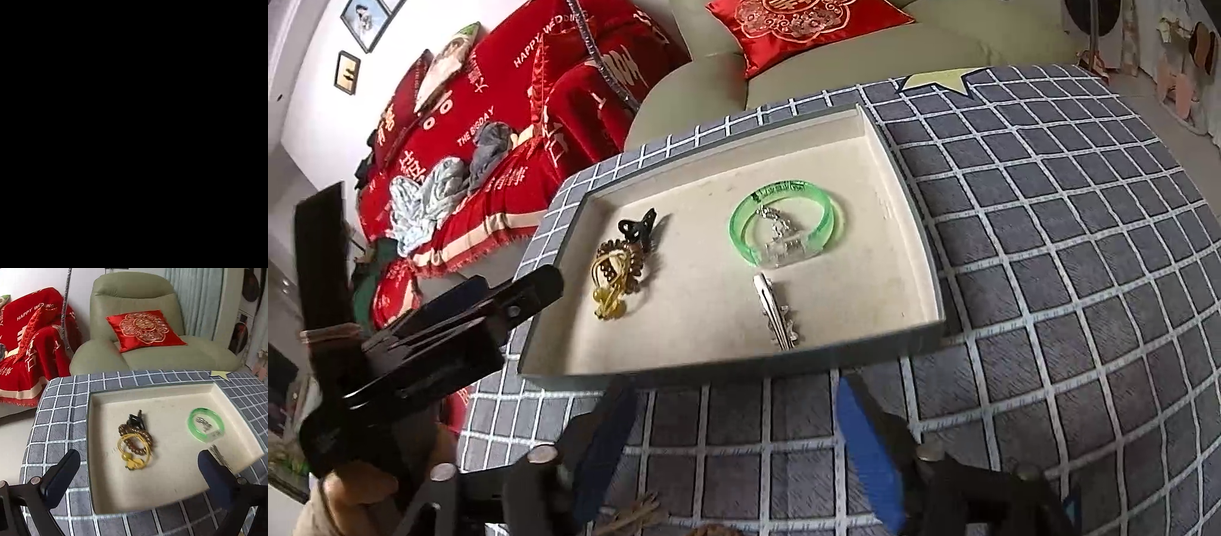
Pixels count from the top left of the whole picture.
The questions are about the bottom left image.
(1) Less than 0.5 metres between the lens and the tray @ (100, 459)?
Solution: yes
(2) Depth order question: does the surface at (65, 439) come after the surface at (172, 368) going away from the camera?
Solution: no
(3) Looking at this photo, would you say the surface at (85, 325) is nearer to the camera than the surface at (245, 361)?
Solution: yes
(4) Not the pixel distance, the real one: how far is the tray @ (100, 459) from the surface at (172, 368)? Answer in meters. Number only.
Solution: 0.524
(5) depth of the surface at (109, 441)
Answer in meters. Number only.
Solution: 0.217
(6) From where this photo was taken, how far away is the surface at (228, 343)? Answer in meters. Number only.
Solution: 1.069
